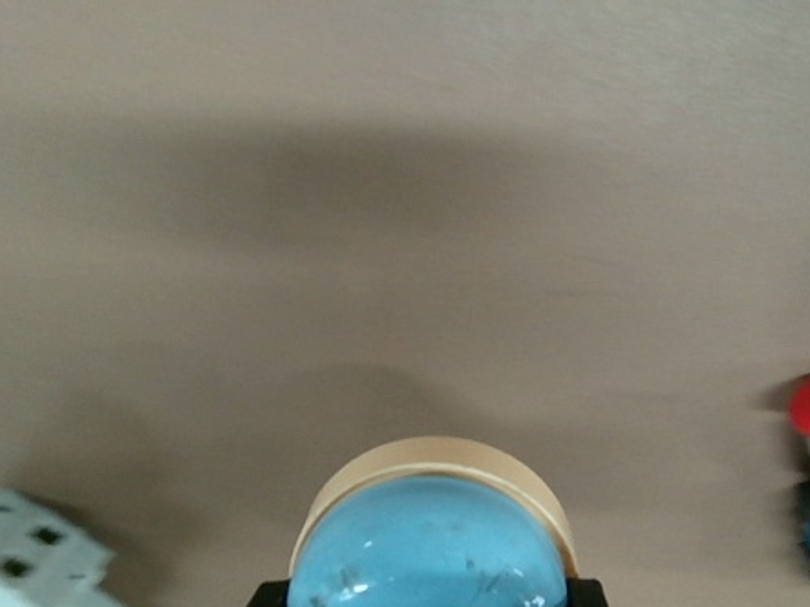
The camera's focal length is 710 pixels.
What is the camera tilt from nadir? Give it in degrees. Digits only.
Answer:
17
